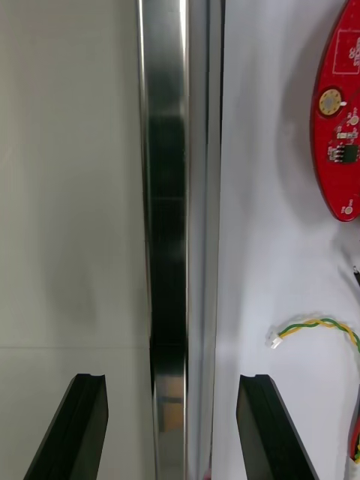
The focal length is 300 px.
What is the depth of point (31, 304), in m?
0.12
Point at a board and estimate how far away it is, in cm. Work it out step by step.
Location: (341, 113)
Edge pixels: (335, 25), (335, 217)
Span in the image = 217 - 25 = 192 px
Real span ≈ 4.9 cm
Depth = focal length · real span / span in the image = 300 · 4.9 / 192 = 7.7 cm
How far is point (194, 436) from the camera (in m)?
0.13
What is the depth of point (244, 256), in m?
0.11
